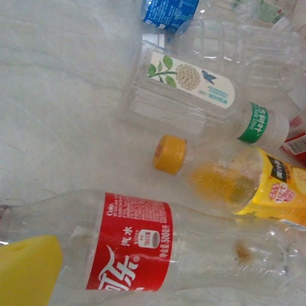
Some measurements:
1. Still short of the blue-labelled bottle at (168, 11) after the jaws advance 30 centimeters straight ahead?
no
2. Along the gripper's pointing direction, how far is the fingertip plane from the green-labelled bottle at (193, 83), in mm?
around 140 millimeters
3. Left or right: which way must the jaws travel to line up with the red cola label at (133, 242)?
left
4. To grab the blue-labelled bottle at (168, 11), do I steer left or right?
left
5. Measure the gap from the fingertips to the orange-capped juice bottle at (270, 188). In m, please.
around 0.127 meters
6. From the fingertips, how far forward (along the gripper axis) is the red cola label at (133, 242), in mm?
around 41 millimeters
